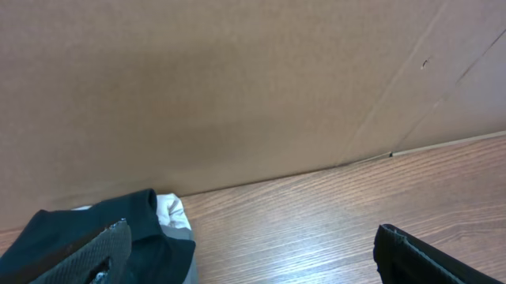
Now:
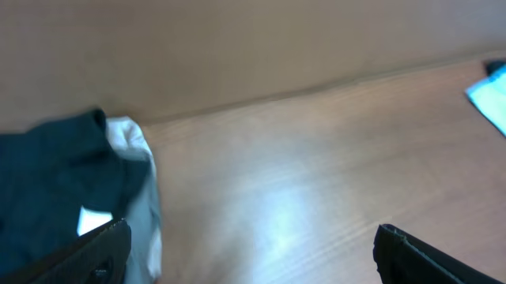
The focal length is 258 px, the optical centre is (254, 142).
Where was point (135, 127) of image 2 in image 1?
[177, 201]
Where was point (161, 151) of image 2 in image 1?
[199, 223]
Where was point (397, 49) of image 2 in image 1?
[432, 123]
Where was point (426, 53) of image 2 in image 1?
[461, 125]
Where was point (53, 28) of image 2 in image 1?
[126, 123]
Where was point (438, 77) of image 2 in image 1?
[476, 148]
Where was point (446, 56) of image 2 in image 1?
[482, 127]
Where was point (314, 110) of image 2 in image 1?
[351, 182]
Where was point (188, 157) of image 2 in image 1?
[226, 230]
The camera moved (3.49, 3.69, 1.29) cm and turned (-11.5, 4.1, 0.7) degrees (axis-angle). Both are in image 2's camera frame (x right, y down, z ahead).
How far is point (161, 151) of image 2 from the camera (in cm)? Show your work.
In image 1: (199, 223)
Lens distortion: small
Corrected for the turn = (199, 223) rotated by (11.5, -4.1, -0.7) degrees = (183, 170)
Disparity in x = 183 − 161 = 22 px
Pixels from centre = 183 − 254 = -71 px
Depth = (focal length × move right − pixels from centre × move ahead) ÷ disparity = (258 × 3.49 − (-71) × 1.29) ÷ 22 = (900.42 − (-91.59)) ÷ 22 = 992.01 ÷ 22 = 45.1 cm
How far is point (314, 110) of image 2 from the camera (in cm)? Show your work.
In image 1: (351, 182)
Lens distortion: small
Corrected for the turn = (351, 182) rotated by (11.5, -4.1, -0.7) degrees = (330, 129)
Disparity in y = 129 − 110 = 19 px
Pixels from centre = 129 − 142 = -13 px
Depth = (focal length × move down − pixels from centre × move ahead) ÷ disparity = (258 × 3.69 − (-13) × 1.29) ÷ 19 = (952.02 − (-16.77)) ÷ 19 = 968.79 ÷ 19 = 51.0 cm
